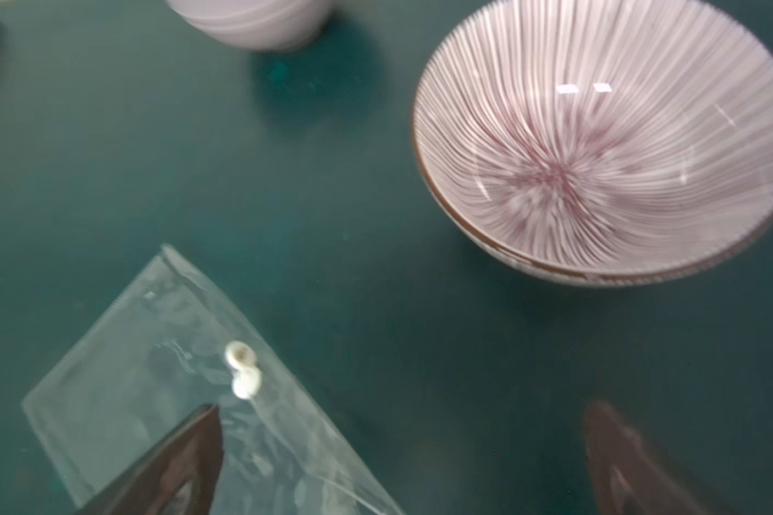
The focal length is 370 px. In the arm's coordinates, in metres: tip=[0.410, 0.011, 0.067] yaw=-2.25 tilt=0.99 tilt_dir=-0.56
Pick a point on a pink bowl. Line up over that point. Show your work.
Pink bowl: at (608, 128)
Spot straight below the gripper: (427, 430)
Offset right in the image ~ 0.086 m
Offset up in the image ~ 0.110 m
Image right, in the arm's axes = (cos(yaw), sin(yaw)) = (cos(-2.25), sin(-2.25)) = (-0.628, -0.778)
Image up, in the arm's axes = (-sin(yaw), cos(yaw)) = (0.778, -0.628)
Move = offset right * image right + offset up * image up = 0.086 * (-0.628, -0.778) + 0.110 * (0.778, -0.628) = (0.032, -0.136) m
Goal = tip + move = (0.410, 0.011) + (0.032, -0.136) = (0.442, -0.125) m
Length of the move = sqrt(0.032**2 + (-0.136)**2) = 0.140 m
Lined up already (within 0.02 m)? 0.140 >= 0.02, so no
